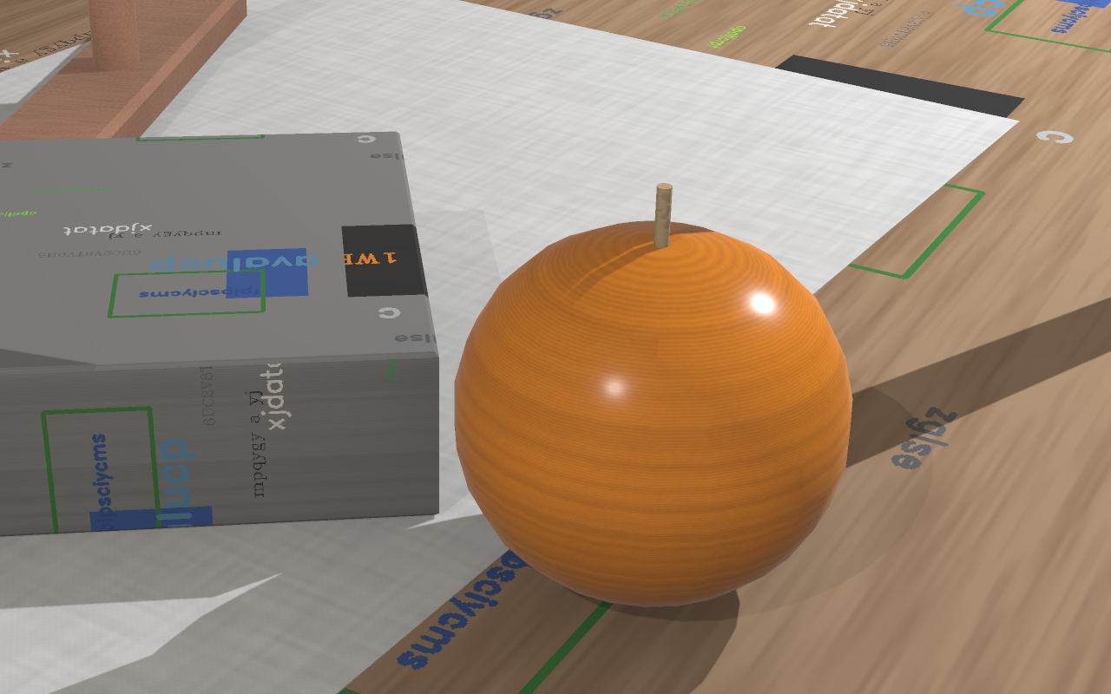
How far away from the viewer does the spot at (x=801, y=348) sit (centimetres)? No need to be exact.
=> 30 cm
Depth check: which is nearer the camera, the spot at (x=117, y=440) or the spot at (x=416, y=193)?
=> the spot at (x=117, y=440)
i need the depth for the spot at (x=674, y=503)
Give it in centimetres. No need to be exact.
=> 29 cm
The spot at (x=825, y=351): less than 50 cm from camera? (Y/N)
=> Y
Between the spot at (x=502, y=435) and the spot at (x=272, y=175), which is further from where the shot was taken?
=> the spot at (x=272, y=175)
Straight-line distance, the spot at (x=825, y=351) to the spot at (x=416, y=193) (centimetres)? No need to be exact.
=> 20 cm
